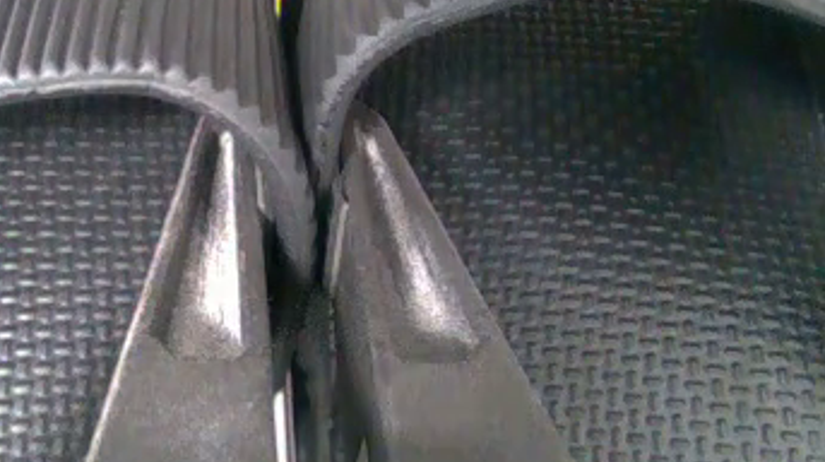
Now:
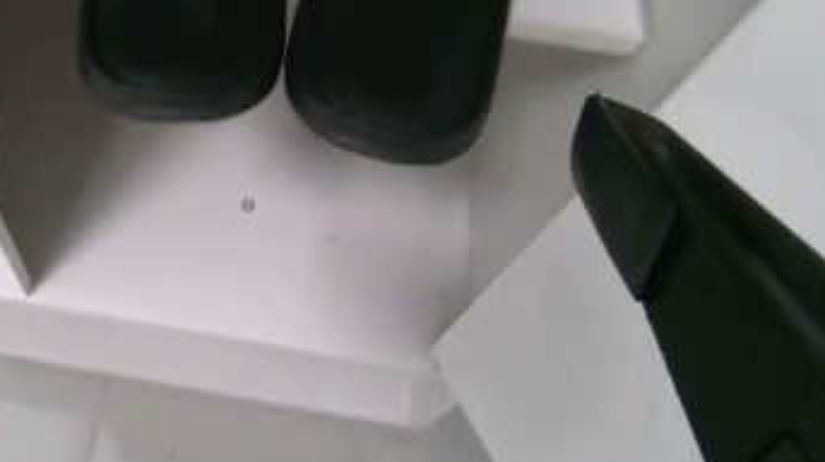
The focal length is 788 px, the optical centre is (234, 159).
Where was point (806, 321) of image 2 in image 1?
on the gripper
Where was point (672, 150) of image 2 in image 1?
on the gripper
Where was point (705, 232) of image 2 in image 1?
on the gripper
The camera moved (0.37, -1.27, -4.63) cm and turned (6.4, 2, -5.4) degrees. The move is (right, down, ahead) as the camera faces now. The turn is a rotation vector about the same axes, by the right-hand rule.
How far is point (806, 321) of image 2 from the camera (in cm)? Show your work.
Same point in image 1: it moves with the camera, so can't triangulate
Estimated depth ≈ 7.8 cm
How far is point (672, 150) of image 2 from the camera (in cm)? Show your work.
Same point in image 1: it moves with the camera, so can't triangulate
Estimated depth ≈ 10.4 cm
